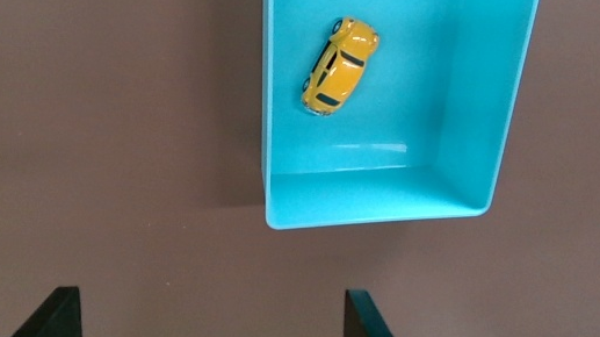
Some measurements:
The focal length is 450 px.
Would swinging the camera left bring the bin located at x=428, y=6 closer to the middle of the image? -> no
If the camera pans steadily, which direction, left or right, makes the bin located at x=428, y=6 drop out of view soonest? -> left
